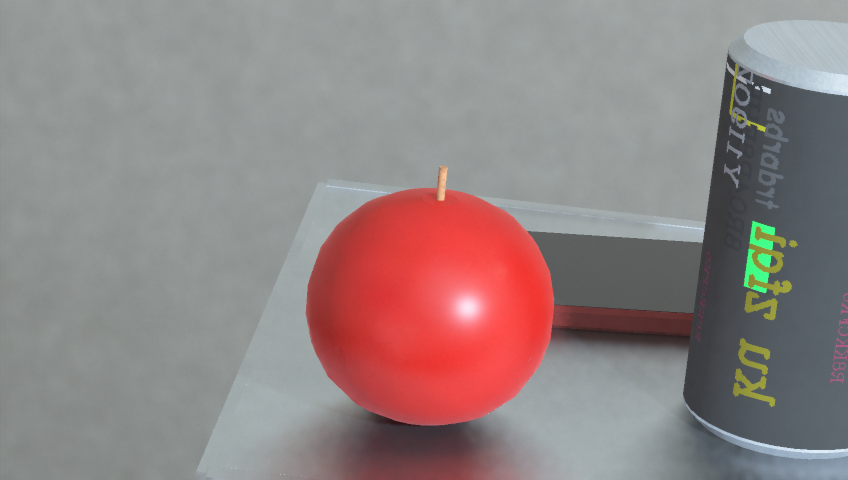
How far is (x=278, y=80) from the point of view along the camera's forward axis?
334.4cm

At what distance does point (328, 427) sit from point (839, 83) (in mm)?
183

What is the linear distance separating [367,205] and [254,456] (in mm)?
84

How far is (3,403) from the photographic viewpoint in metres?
3.621

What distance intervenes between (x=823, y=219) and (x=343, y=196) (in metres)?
0.263

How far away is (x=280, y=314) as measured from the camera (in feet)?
2.885

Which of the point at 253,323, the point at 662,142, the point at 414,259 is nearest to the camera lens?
the point at 414,259

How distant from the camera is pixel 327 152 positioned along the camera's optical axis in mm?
3354

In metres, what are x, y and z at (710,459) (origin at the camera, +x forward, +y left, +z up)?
(0.801, -0.087, -0.066)

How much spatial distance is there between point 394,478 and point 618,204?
2500 mm

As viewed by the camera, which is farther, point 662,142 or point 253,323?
point 253,323

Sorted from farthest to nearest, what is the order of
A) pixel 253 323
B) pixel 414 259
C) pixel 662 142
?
pixel 253 323 > pixel 662 142 > pixel 414 259

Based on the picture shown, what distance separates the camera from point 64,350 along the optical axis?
3.565m

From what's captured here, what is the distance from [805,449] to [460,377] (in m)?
0.111

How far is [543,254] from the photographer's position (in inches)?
36.64

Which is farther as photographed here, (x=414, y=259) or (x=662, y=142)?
(x=662, y=142)

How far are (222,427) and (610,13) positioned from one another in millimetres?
2428

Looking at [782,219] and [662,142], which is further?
[662,142]

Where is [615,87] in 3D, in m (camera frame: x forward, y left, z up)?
(3.209, -0.232, 0.185)

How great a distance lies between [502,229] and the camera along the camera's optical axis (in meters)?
0.786

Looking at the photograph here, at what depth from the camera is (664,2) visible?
10.357 ft

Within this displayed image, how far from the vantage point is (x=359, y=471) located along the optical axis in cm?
77.2

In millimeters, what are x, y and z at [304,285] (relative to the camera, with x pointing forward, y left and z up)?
(906, 41, -16)
